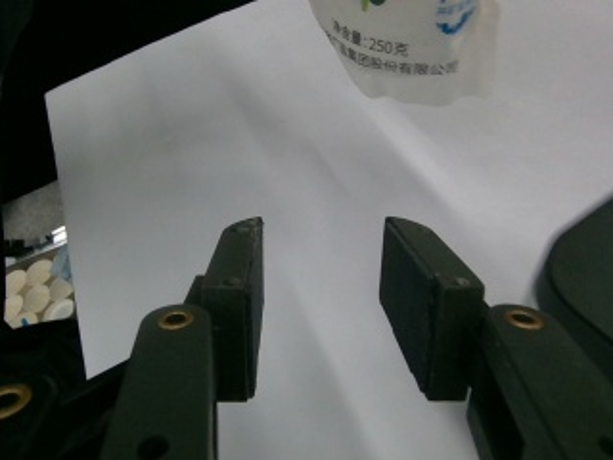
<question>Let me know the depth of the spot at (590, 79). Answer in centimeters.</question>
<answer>The depth is 25.2 centimeters.</answer>
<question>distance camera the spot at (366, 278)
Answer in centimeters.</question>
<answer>Depth: 20.0 centimeters.</answer>
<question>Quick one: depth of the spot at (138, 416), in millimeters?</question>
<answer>Approximately 50 millimeters.</answer>
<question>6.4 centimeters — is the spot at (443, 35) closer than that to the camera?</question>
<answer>nope</answer>
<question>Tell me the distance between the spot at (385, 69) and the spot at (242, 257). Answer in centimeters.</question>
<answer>I get 12.1 centimeters.</answer>
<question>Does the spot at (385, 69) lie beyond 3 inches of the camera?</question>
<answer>yep</answer>
